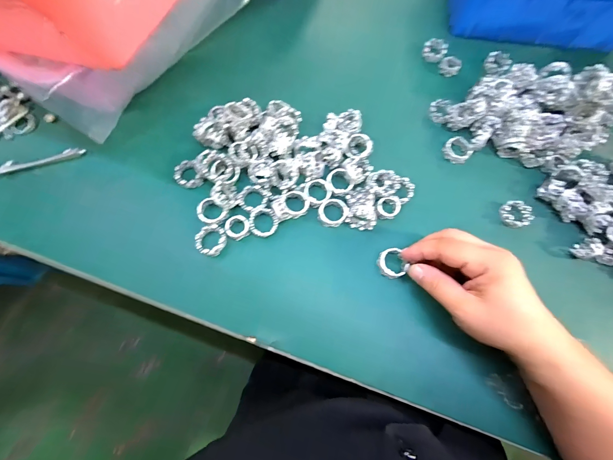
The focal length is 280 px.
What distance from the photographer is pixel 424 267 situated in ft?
0.793

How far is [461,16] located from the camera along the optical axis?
36.3cm

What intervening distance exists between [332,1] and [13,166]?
448mm

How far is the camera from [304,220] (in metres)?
0.288

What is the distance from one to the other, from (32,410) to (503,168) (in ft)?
4.202

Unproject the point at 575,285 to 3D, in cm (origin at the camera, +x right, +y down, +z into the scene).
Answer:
(27.7, 5.7, 28.3)

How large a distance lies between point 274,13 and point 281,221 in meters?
0.307

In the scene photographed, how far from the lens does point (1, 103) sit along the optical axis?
0.307 metres

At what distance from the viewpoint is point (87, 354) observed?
83.9 centimetres

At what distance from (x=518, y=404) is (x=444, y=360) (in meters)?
0.069

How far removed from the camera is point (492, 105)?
11.73 inches

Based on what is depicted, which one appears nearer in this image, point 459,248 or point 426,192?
point 459,248

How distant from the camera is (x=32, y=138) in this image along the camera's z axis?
0.301 metres

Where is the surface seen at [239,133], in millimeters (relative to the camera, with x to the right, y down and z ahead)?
(-71, -102, 290)

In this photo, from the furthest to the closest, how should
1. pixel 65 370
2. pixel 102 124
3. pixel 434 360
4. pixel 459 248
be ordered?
pixel 65 370 > pixel 102 124 > pixel 434 360 > pixel 459 248

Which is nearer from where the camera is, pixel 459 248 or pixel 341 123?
pixel 459 248

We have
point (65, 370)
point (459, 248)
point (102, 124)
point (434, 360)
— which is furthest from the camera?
point (65, 370)

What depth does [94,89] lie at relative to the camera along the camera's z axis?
0.259 metres

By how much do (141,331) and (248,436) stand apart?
89.3 cm

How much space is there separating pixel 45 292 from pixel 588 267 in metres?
1.235

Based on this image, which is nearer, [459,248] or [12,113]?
[459,248]

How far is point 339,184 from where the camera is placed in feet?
0.976

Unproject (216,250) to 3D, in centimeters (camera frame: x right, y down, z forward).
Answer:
(-8.7, 2.0, 26.3)
